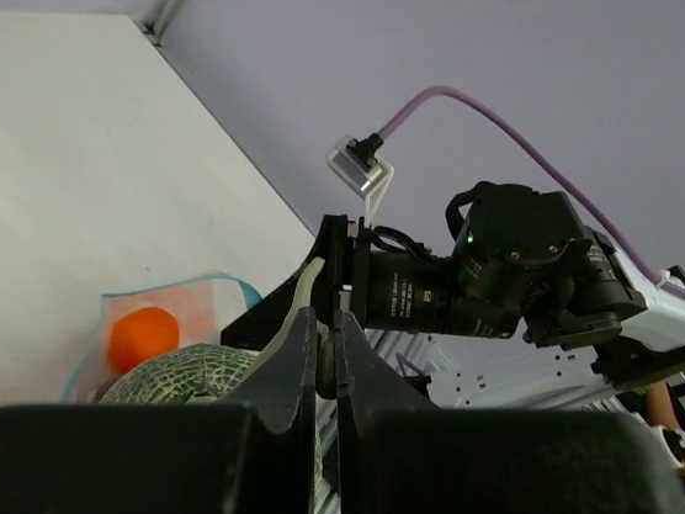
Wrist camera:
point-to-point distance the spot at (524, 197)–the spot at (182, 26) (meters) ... 0.843
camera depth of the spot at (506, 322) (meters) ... 0.324
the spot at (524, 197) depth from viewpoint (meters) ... 0.278
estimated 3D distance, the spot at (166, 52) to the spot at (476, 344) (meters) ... 0.820
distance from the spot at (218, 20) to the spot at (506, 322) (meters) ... 0.794
